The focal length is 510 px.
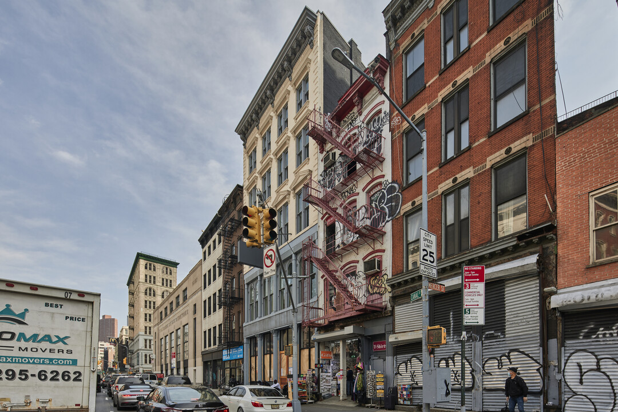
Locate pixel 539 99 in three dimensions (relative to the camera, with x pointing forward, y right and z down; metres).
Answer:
(15.66, 7.08, -3.26)

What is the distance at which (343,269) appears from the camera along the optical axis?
88.4 ft

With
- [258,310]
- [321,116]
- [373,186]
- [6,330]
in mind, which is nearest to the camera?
[6,330]

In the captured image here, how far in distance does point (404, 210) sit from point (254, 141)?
86.7ft

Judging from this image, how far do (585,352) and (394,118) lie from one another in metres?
13.8

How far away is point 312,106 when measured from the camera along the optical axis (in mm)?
33250

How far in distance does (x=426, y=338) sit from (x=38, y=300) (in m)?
8.35

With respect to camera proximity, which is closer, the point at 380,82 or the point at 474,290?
the point at 474,290

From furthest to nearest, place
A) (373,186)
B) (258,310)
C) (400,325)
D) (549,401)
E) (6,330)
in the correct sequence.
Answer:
(258,310) → (373,186) → (400,325) → (549,401) → (6,330)

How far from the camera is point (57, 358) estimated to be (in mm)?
10258

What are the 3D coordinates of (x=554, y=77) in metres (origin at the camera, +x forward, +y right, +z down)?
(15.34, 7.39, -3.87)

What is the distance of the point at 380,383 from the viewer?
21.5m

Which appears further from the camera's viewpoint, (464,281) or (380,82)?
(380,82)

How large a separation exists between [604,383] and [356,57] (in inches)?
1160

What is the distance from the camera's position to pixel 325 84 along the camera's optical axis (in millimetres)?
32844

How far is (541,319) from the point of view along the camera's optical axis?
14547 millimetres

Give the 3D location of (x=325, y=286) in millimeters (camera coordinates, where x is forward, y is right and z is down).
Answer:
(28766, 954, 4574)

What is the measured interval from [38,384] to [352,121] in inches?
847

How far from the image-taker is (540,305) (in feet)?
48.1

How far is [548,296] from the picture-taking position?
1445cm

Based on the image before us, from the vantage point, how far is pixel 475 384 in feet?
54.9

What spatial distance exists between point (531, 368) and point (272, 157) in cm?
2911

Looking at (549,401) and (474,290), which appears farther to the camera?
(549,401)
